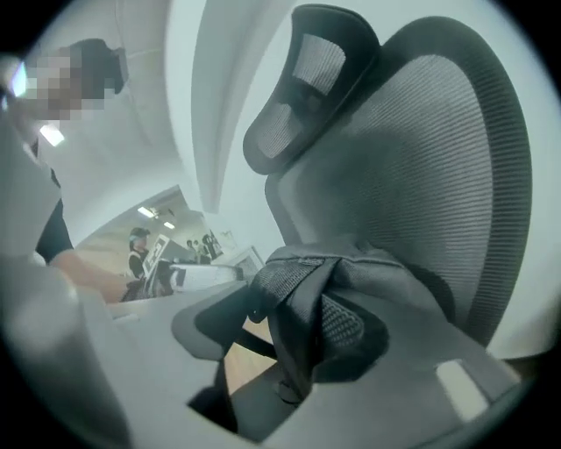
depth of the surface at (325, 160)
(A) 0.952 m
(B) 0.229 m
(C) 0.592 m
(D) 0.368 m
(B) 0.229 m
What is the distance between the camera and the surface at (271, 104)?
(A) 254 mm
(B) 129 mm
(A) 254 mm
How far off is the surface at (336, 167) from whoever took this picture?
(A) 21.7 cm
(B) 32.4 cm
(A) 21.7 cm
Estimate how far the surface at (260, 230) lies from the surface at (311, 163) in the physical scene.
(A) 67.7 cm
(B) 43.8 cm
(A) 67.7 cm
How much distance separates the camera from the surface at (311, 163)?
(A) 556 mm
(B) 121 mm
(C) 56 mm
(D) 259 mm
(D) 259 mm
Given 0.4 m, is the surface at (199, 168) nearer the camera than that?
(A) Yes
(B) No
(B) No
